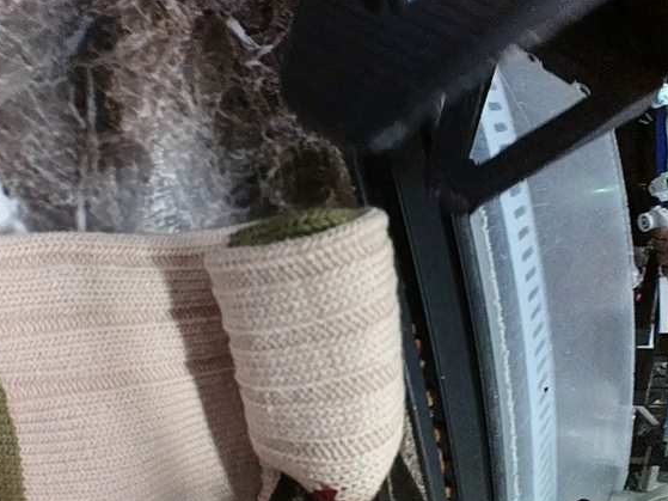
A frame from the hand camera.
The distance from the camera to the spot at pixel (112, 354) is 6 cm.
The spot at pixel (348, 477) sits 6 cm from the camera.
Of the spot at pixel (361, 464) and the spot at pixel (582, 365), the camera is farther from the spot at pixel (582, 365).
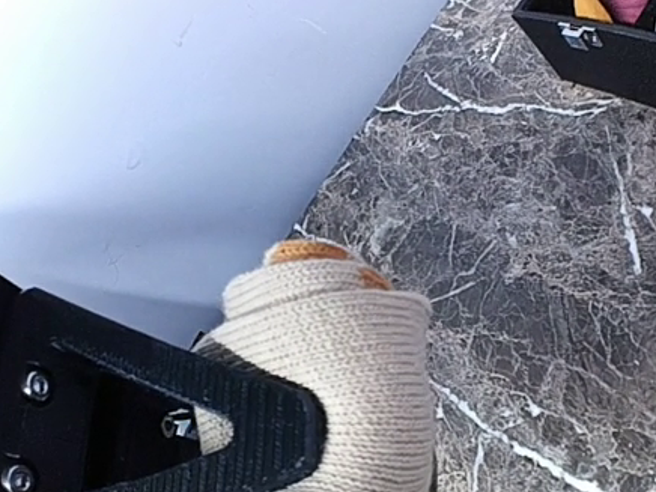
The distance from the camera to the spot at pixel (610, 364) is 26 cm.
The spot at pixel (504, 196) sits 37 cm from the camera.
Of the spot at pixel (288, 127) and the spot at pixel (322, 438), the camera is farther from the spot at pixel (288, 127).
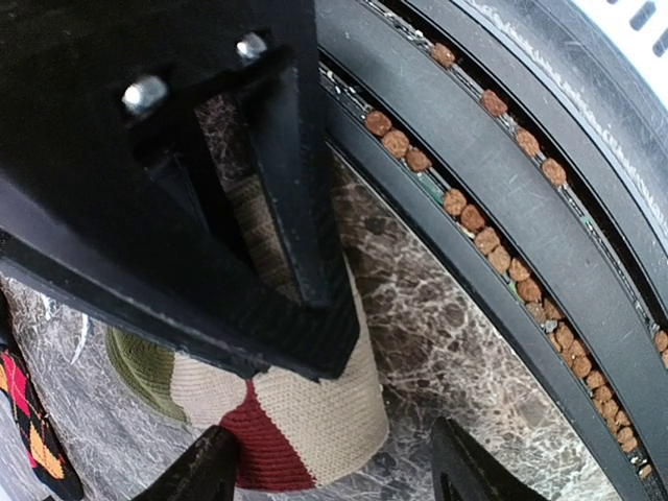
The distance from the camera to the spot at pixel (343, 15) is 10 cm.
The spot at pixel (509, 295) sits 10 cm from the camera.
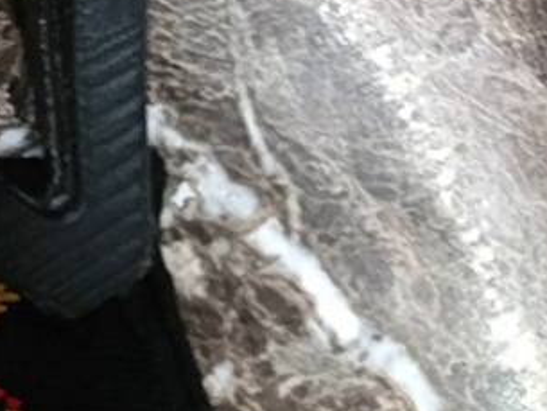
The distance from the camera to the spot at pixel (20, 56) is 10 cm.
The spot at pixel (207, 410) sits 10 cm from the camera.
